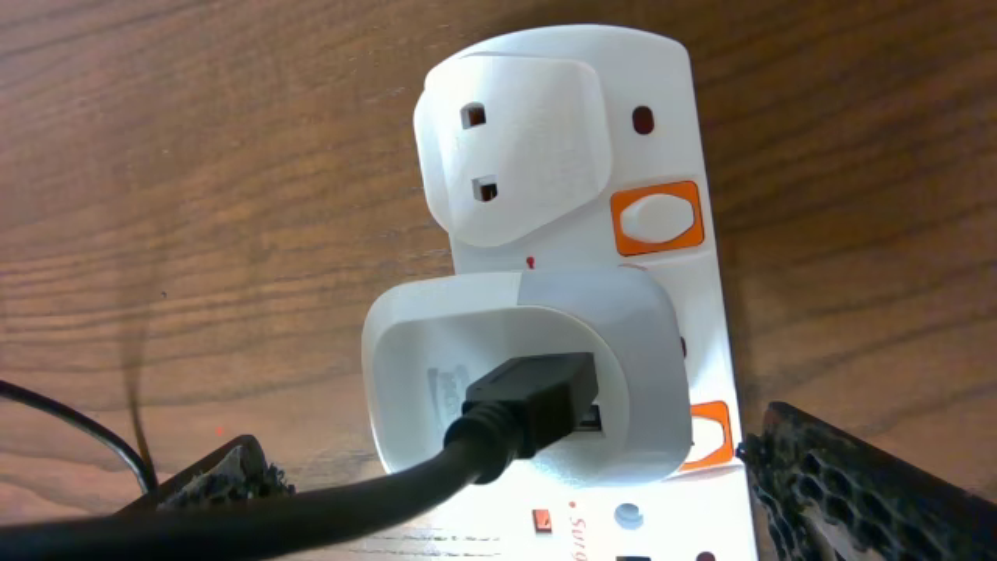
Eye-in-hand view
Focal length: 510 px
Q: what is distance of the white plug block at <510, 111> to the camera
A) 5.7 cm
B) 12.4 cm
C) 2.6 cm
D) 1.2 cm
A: B
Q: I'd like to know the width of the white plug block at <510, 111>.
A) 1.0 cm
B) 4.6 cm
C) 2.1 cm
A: B
